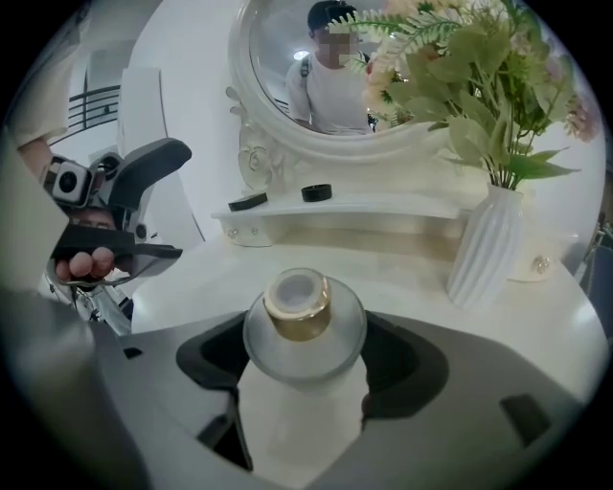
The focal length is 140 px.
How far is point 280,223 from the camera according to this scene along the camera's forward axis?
0.339 m

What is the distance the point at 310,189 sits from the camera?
0.222 metres

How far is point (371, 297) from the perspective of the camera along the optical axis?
0.534 ft

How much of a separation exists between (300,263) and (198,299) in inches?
7.50

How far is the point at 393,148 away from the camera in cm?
19.5

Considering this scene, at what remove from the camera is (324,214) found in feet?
1.092

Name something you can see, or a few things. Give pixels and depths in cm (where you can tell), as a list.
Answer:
- ornate mirror [316, 68]
- ribbed white vase [488, 244]
- low shelf [345, 215]
- small bottle [304, 330]: 6.0 cm

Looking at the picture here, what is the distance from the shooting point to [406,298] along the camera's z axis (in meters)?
0.147

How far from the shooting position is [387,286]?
0.169 meters

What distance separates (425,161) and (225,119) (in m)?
0.536

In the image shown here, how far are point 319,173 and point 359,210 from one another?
0.158m

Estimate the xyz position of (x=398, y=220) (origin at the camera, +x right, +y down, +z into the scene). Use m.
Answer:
(0.192, -0.048, 0.265)

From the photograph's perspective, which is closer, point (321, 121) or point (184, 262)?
point (321, 121)

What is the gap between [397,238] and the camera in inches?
9.99

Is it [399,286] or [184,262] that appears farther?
[184,262]

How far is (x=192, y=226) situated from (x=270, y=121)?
34.61 inches

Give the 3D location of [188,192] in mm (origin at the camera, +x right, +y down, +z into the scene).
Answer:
(-709, -310, 710)

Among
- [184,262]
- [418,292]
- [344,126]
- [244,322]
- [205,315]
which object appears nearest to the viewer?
[244,322]
